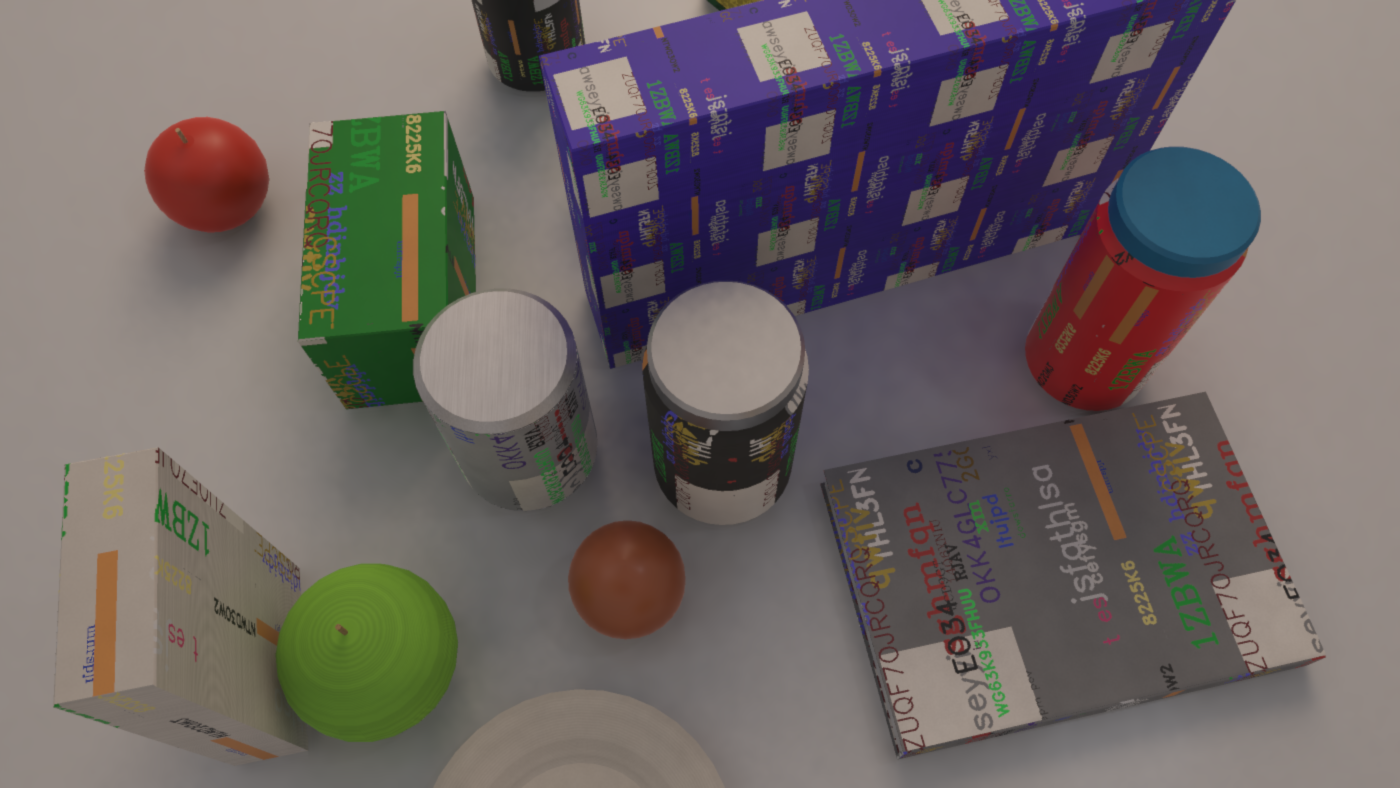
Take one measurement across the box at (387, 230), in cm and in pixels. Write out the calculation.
Real size ≈ 15.4 cm
Endpoints: (387, 116), (387, 404)
Apparent size = 404 - 116 = 288 px
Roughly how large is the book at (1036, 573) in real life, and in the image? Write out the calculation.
Real size ≈ 21.2 cm
Endpoints: (857, 615), (1265, 522)
Apparent size = √((1265 - 857)² + (615 - 522)²) = 418 px
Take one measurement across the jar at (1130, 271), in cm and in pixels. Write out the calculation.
Real size ≈ 6.7 cm
Endpoints: (1082, 232), (1194, 323)
Apparent size = √((1194 - 1082)² + (323 - 232)²) = 144 px
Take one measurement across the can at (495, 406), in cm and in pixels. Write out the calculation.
Real size ≈ 6.9 cm
Endpoints: (441, 434), (580, 364)
Apparent size = √((580 - 441)² + (434 - 364)²) = 156 px
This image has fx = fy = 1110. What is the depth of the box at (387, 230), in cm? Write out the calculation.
Distance from the camera = focal length × real size / apparent size = 1110 × 15.4 / 288 = 59.4 cm
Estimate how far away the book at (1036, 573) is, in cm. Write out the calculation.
Distance from the camera = focal length × real size / apparent size = 1110 × 21.2 / 418 = 56.3 cm
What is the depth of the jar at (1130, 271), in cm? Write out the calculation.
Distance from the camera = focal length × real size / apparent size = 1110 × 6.7 / 144 = 51.6 cm
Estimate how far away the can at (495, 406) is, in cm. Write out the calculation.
Distance from the camera = focal length × real size / apparent size = 1110 × 6.9 / 156 = 49.1 cm
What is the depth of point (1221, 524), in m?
0.554
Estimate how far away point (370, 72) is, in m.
0.709
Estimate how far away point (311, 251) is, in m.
0.556
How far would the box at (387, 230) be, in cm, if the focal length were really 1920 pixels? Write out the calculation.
Distance from the camera = focal length × real size / apparent size = 1920 × 15.4 / 288 = 102.7 cm
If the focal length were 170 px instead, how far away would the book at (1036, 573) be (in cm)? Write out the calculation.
Distance from the camera = focal length × real size / apparent size = 170 × 21.2 / 418 = 8.6 cm
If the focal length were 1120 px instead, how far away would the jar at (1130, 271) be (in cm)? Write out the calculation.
Distance from the camera = focal length × real size / apparent size = 1120 × 6.7 / 144 = 52.1 cm
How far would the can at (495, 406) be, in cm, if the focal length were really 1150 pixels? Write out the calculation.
Distance from the camera = focal length × real size / apparent size = 1150 × 6.9 / 156 = 50.9 cm
